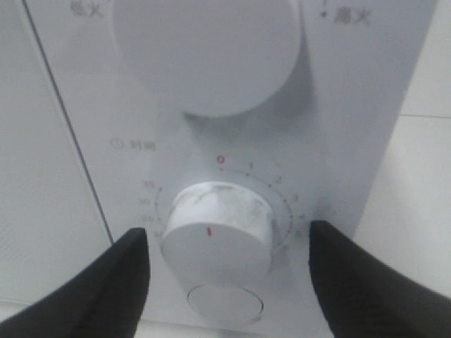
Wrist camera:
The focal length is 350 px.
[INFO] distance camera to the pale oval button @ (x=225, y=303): 16.0 cm
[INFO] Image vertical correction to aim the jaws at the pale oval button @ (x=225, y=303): Down
